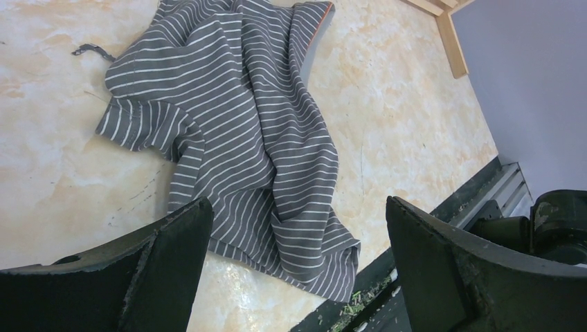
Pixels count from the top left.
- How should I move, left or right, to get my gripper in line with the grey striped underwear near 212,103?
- left
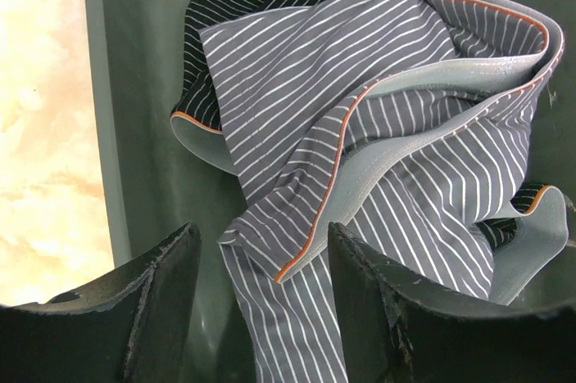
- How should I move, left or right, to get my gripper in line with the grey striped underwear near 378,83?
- right
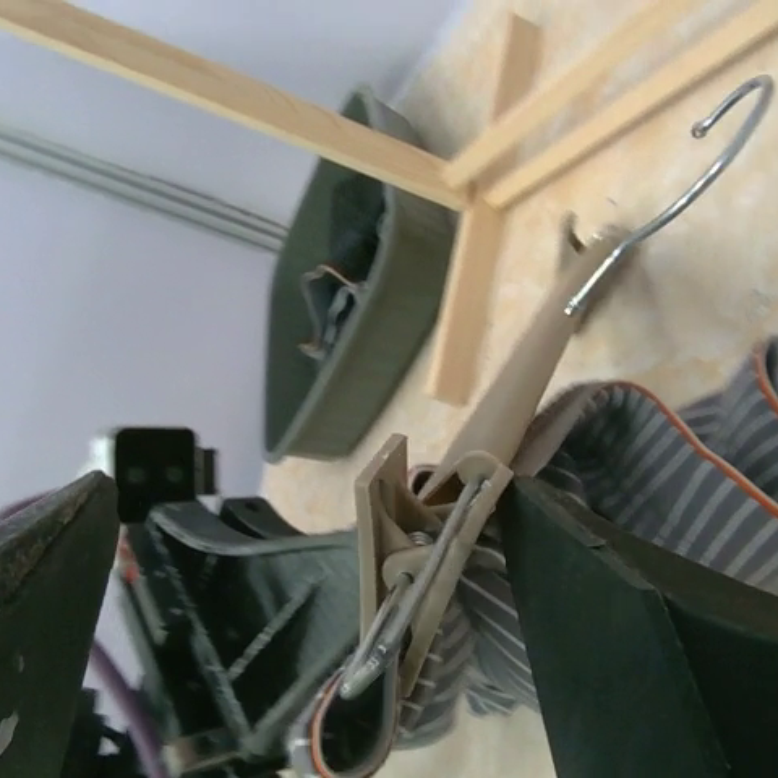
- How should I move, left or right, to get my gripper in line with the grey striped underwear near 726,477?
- right
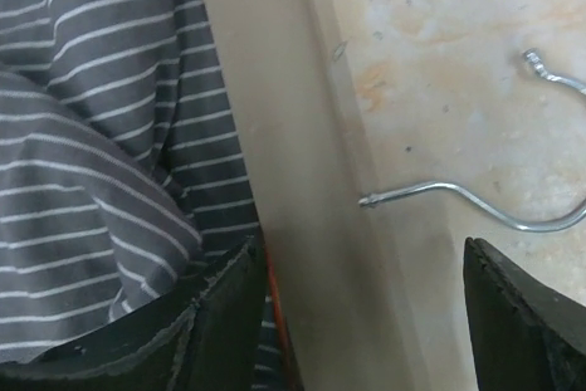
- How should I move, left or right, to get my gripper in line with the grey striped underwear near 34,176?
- left
